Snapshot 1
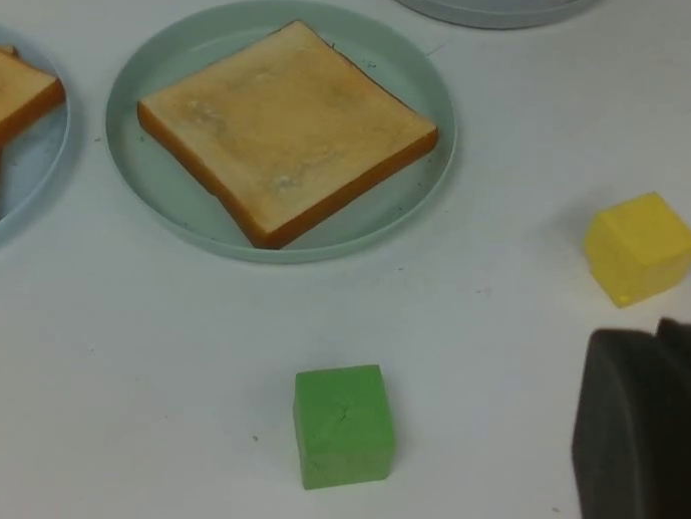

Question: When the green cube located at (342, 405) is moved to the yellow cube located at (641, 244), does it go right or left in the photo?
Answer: right

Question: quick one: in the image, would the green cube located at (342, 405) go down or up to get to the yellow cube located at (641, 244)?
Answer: up

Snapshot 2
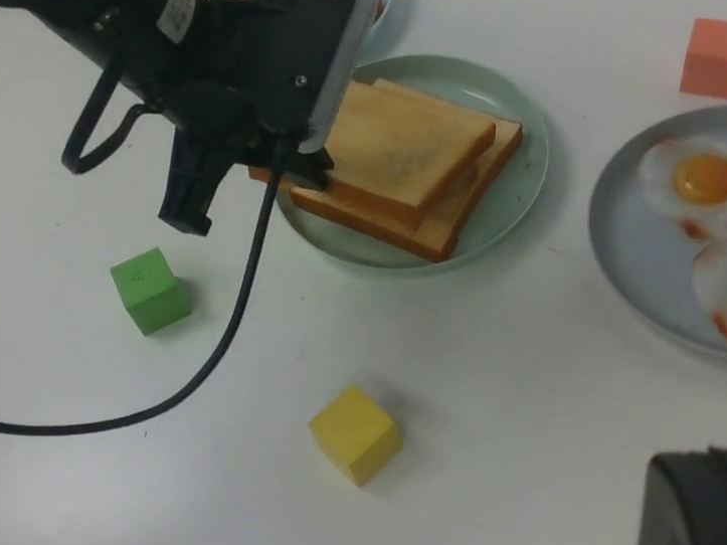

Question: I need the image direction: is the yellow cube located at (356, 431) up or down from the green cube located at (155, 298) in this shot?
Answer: down

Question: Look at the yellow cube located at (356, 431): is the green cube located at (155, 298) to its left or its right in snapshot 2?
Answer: left

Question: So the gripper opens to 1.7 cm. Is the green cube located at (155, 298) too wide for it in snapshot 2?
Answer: Yes.

